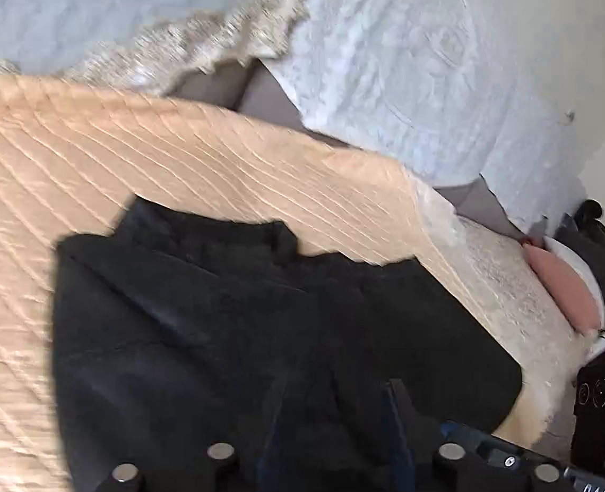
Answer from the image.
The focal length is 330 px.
the surface at (354, 115) vs the surface at (109, 238), which is further away
1) the surface at (354, 115) 2) the surface at (109, 238)
=> 1)
Looking at this photo, what's the depth of the surface at (358, 50)?
1) 32.9 inches 2) 20.6 inches 3) 52.7 inches 4) 84.4 inches
=> 2)
Which object lies further away from the lens, the surface at (306, 192) or the peach quilted blanket at (99, 162)?
1) the surface at (306, 192) 2) the peach quilted blanket at (99, 162)
=> 1)
Estimate the camera's range to the surface at (434, 354).
1) 12.9 inches 2) 6.7 inches 3) 25.0 inches
=> 1)
Checking: how far is the surface at (89, 261) from my camera right now?
1) 8.5 inches 2) 4.5 inches
=> 1)
Guess how far the surface at (317, 178) is from the lens.
1) 38.0 inches 2) 21.6 inches
=> 2)
